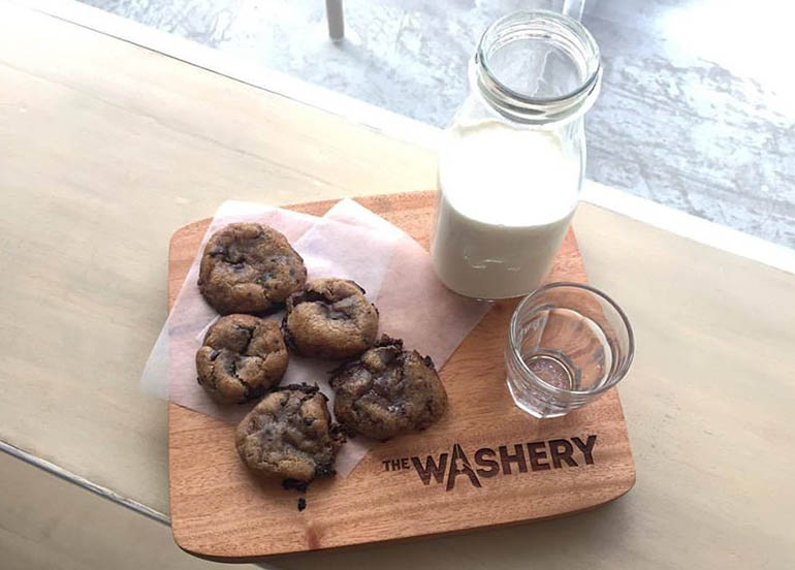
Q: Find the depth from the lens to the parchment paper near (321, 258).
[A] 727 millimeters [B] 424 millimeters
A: A
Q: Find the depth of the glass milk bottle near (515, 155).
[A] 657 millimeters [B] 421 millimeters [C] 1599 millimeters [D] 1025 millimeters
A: A
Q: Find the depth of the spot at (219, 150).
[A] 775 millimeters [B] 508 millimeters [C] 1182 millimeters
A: A
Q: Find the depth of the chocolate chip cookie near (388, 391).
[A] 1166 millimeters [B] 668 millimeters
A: B
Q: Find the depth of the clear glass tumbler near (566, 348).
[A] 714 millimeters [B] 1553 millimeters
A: A
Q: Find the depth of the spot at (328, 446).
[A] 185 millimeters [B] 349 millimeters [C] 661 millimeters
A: C
